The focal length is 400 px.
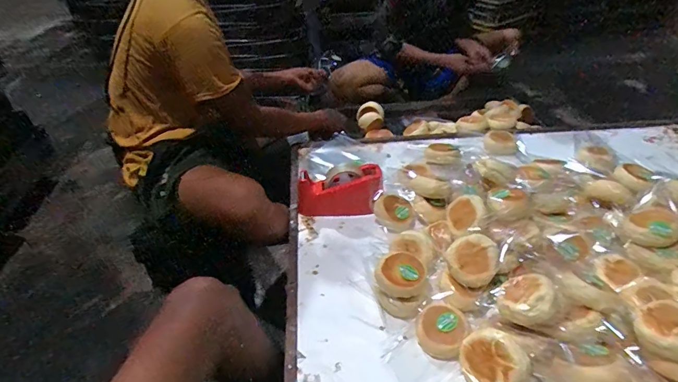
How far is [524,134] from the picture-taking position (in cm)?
116.5

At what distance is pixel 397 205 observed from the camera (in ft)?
2.950

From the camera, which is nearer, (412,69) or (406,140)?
(406,140)

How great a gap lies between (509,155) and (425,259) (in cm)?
48.8

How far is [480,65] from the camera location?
147.2 centimetres

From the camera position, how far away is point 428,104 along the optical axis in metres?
1.519

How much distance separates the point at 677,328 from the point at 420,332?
1.265 feet

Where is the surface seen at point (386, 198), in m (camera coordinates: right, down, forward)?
(0.107, 0.016, 0.901)

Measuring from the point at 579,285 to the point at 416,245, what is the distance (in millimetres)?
283

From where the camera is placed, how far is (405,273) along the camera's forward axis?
0.731 m

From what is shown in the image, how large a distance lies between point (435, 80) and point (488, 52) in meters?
0.208

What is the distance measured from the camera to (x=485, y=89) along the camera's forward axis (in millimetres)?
1524

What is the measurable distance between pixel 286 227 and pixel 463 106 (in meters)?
0.995

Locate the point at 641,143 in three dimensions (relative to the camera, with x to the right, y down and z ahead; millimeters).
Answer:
(842, -131, 1104)

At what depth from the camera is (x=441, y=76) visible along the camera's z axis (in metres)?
1.496

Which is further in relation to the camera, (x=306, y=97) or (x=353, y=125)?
(x=353, y=125)

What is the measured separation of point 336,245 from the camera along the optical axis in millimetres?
869

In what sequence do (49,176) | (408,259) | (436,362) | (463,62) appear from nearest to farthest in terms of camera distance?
(49,176)
(436,362)
(408,259)
(463,62)

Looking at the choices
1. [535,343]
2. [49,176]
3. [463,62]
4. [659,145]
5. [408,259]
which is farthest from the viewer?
[463,62]

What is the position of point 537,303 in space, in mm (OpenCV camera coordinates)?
(302, 172, 603)

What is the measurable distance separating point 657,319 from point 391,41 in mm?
1117

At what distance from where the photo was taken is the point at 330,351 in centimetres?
68.6

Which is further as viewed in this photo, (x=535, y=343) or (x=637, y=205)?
(x=637, y=205)
